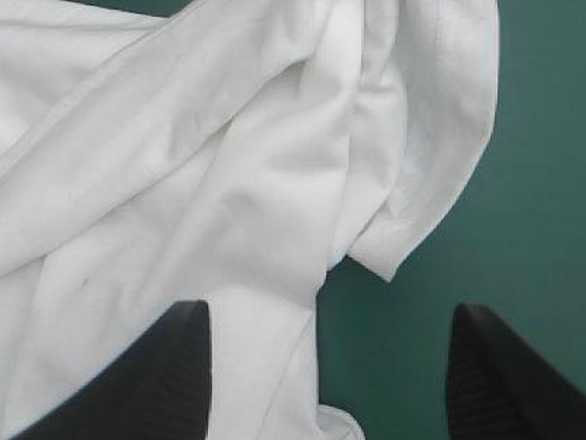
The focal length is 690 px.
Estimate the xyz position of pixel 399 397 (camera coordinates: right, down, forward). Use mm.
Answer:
(46, 75, 300)

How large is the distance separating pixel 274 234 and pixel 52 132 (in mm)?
111

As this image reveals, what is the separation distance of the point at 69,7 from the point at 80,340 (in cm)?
14.5

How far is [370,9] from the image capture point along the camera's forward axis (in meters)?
0.25

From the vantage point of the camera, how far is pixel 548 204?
0.29 metres

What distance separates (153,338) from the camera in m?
0.10

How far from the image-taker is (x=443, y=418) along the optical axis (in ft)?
0.98

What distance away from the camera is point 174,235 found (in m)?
0.30

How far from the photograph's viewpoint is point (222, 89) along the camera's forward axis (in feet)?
0.91

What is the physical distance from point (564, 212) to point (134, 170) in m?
0.18

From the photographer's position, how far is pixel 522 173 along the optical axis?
0.29 meters

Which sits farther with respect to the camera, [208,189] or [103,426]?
[208,189]

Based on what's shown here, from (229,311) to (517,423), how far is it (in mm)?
219

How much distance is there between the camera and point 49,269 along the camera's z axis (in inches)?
12.04

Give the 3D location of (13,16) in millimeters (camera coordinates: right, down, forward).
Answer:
(-123, -90, 307)

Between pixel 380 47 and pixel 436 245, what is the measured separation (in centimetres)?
9.1

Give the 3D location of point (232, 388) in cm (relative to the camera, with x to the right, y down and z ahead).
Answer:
(-2.5, 7.1, 30.1)

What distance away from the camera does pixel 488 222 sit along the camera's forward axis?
0.29 metres

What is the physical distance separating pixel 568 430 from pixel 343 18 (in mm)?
197

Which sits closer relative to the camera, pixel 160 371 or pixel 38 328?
pixel 160 371

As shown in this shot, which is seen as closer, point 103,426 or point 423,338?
point 103,426
